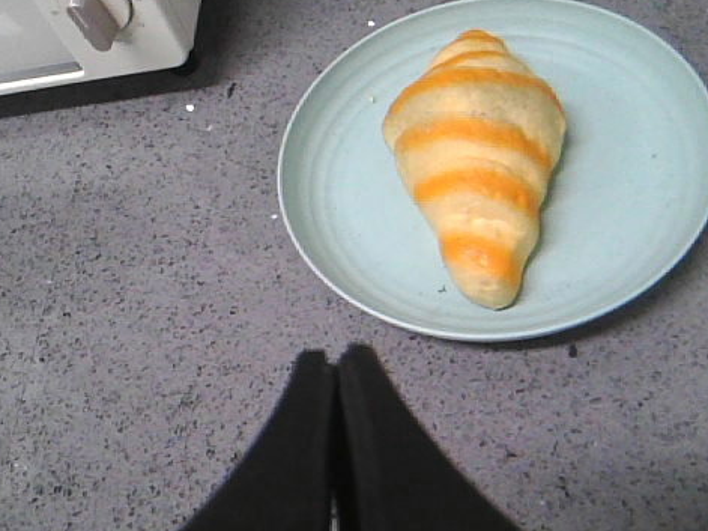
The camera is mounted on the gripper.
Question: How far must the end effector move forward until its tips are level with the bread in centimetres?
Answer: 21.3 cm.

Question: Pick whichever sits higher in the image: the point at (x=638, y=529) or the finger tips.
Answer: The finger tips.

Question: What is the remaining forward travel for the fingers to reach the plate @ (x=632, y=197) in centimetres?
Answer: 21.3 cm.

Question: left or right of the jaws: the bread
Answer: Right.

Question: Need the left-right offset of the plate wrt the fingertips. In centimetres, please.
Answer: Right by 13.3 cm.

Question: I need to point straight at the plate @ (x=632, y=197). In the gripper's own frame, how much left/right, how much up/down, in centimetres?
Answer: Right by 13.3 cm / down by 4.4 cm.

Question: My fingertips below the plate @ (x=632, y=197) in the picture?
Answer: Yes.

